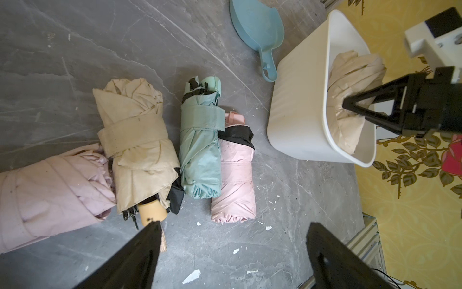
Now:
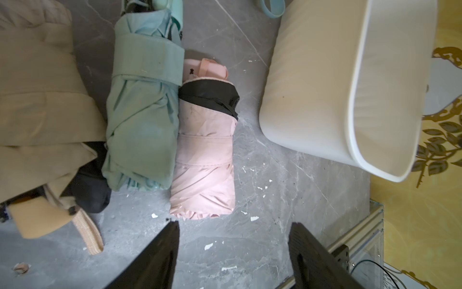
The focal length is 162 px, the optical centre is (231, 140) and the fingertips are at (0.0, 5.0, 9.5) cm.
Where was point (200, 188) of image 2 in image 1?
[235, 197]
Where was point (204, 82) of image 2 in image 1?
[235, 127]
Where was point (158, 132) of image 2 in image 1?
[214, 159]
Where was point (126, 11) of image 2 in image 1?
[194, 92]
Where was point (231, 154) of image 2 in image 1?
[251, 174]
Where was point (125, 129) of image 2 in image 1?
[197, 159]
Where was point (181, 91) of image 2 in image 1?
[220, 134]
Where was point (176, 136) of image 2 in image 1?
[220, 162]
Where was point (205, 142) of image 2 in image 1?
[237, 166]
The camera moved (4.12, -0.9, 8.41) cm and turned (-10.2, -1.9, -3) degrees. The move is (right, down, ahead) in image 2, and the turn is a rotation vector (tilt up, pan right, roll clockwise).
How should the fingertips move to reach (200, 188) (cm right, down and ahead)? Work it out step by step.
Match in image 1: (235, 197)
Lens distortion: small
Corrected for the turn = (235, 197) rotated by (10.2, 1.9, 3) degrees = (238, 167)
Parallax in x = 238 − 200 = 38 px
Pixels from centre = 238 − 231 = 7 px
Depth = (focal length × move right − pixels from centre × move ahead) ÷ parallax = (162 × 4.12 − 7 × 8.41) ÷ 38 = (667.44 − 58.87) ÷ 38 = 608.57 ÷ 38 = 16.0 cm
Right of the camera ≈ -3.1 cm
Down from the camera ≈ 4.4 cm
Offset = (right, down, depth) − fingertips = (-3.1, 4.4, 16.0) − (0.0, 5.0, 9.5) = (-3.1, -0.6, 6.5) cm
Is that point where the fingertips would close? no
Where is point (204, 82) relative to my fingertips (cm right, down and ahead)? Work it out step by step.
Match in image 1: (235, 127)
Lens distortion: small
Corrected for the turn = (235, 127) rotated by (10.2, 1.9, 3) degrees = (242, 98)
Parallax in x = 242 − 204 = 38 px
Pixels from centre = 242 − 231 = 11 px
Depth = (focal length × move right − pixels from centre × move ahead) ÷ parallax = (162 × 4.12 − 11 × 8.41) ÷ 38 = (667.44 − 92.51) ÷ 38 = 574.93 ÷ 38 = 15.1 cm
Right of the camera ≈ -2.5 cm
Down from the camera ≈ -5.1 cm
Offset = (right, down, depth) − fingertips = (-2.5, -5.1, 15.1) − (0.0, 5.0, 9.5) = (-2.5, -10.1, 5.6) cm
Is that point where the fingertips would close? no
